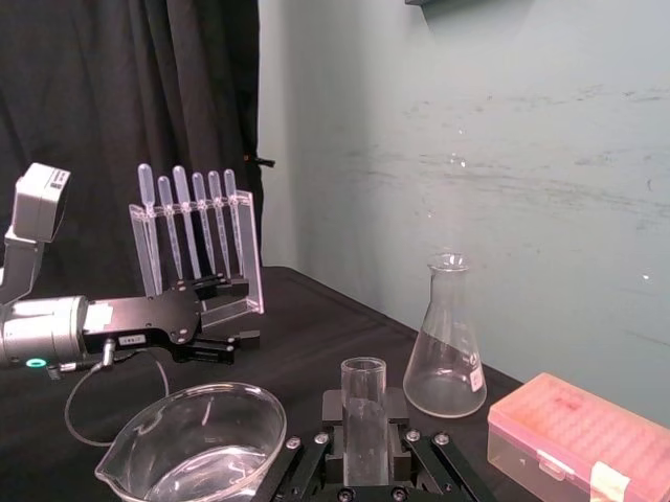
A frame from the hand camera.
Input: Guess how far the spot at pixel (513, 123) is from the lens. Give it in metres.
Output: 0.684 m.
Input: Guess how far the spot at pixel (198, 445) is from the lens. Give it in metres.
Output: 0.278 m.
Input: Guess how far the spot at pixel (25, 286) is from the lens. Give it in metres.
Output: 0.316 m.
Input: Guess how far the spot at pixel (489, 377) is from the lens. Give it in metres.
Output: 0.463 m.
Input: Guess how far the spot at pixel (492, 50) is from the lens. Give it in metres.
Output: 0.685 m.
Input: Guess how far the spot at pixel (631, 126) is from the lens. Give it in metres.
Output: 0.546 m.
